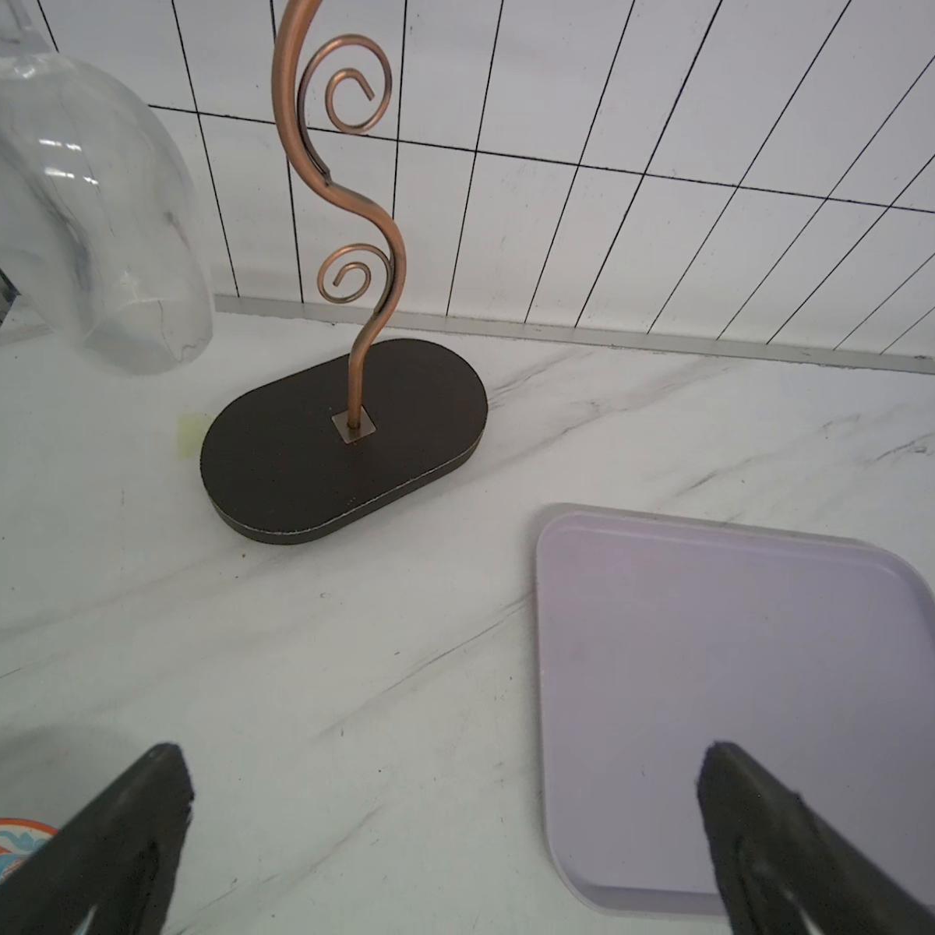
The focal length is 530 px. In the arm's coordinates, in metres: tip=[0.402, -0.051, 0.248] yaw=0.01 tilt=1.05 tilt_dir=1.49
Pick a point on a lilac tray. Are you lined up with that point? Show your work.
Lilac tray: pixel (767, 640)
Where the gripper would land if lowered straight down: (368, 809)
Error right in the picture ≈ 0.265 m
Error up in the picture ≈ 0.093 m
Picture right, in the arm's axes = (cos(yaw), sin(yaw)) = (cos(0.01), sin(0.01)) = (1.000, 0.010)
Picture up, in the arm's axes = (-sin(yaw), cos(yaw)) = (-0.010, 1.000)
Move = error right · picture right + error up · picture up = 0.265 · (1.000, 0.010) + 0.093 · (-0.010, 1.000) = (0.264, 0.096) m
Goal = tip + move = (0.402, -0.051) + (0.264, 0.096) = (0.666, 0.045) m
Distance to move = √(0.264² + 0.096²) = 0.281 m
Lined up (within 0.02 m)? 0.281 ≥ 0.02, so no
